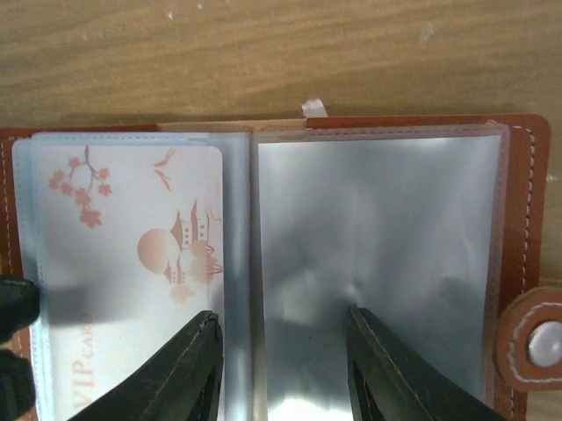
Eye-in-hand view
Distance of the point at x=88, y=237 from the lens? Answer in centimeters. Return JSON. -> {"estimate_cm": 10.0}
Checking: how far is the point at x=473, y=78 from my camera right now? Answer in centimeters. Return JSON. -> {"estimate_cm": 8.7}
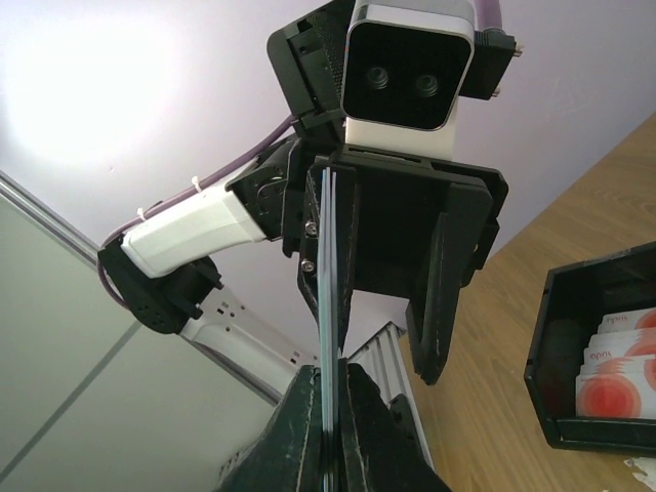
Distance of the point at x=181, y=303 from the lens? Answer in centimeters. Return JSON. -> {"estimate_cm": 44.5}
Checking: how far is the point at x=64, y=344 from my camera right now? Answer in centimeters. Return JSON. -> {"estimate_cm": 90.0}
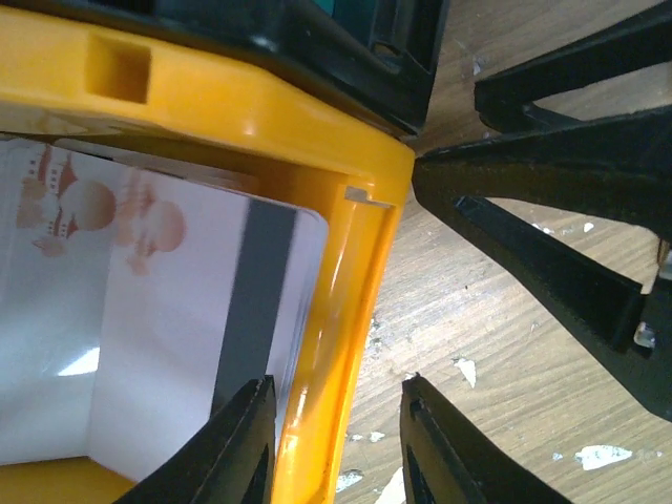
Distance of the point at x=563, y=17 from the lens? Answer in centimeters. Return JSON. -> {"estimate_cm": 13.5}
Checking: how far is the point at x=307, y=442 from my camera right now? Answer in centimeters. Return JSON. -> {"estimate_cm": 10.6}
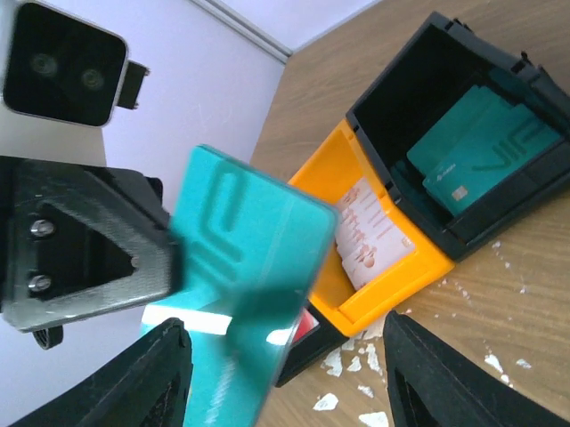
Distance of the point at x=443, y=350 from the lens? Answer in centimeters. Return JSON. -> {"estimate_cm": 7.0}
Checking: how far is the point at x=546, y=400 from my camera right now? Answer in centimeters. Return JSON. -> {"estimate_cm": 21.3}
